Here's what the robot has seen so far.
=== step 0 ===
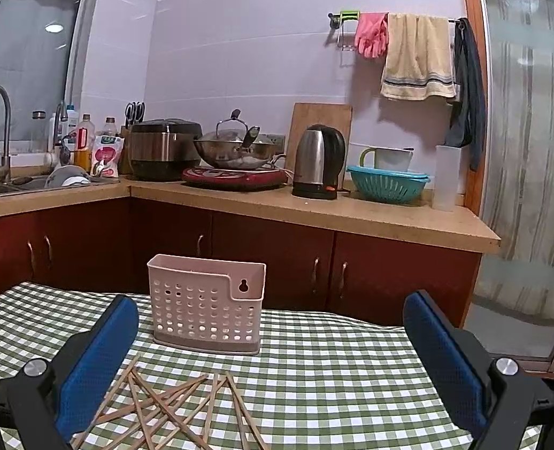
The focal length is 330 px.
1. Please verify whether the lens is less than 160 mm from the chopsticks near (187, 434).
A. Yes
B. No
B
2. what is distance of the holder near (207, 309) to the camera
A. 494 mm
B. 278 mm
A
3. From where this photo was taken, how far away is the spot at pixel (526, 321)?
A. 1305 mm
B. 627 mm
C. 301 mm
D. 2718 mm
A
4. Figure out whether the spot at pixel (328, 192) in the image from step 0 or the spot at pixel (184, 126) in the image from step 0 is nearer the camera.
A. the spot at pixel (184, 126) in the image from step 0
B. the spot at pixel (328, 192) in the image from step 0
B
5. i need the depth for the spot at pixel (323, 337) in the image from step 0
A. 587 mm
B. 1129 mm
A
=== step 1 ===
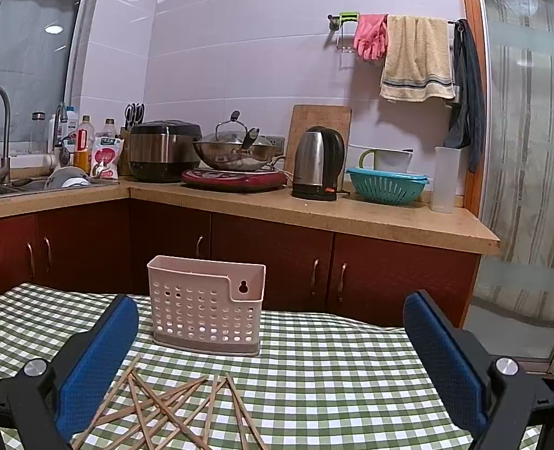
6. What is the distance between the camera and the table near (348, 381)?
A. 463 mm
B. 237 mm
A
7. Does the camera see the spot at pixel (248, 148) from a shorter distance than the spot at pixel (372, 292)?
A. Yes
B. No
B
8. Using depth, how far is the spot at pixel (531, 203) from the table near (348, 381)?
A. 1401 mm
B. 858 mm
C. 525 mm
A
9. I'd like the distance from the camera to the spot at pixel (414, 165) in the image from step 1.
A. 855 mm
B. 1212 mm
B
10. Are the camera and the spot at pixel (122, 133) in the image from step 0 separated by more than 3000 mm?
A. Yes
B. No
B
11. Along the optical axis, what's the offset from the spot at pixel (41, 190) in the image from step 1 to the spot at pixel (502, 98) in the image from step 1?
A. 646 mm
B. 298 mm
B
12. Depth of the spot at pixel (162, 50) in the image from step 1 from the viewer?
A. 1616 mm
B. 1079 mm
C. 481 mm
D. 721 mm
A
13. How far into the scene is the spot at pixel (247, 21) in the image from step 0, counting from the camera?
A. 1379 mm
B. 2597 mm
A
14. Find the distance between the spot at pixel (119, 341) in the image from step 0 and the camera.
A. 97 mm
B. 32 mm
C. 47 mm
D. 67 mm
A
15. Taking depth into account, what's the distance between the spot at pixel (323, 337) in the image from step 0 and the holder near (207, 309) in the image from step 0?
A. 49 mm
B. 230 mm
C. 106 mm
B
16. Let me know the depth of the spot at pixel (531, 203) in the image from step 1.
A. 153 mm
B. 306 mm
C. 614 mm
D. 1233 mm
D
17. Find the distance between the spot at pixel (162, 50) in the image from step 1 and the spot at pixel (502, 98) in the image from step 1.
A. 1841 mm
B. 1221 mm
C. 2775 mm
A
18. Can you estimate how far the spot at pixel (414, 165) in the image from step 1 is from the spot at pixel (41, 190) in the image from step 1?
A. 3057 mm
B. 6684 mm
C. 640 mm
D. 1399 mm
D
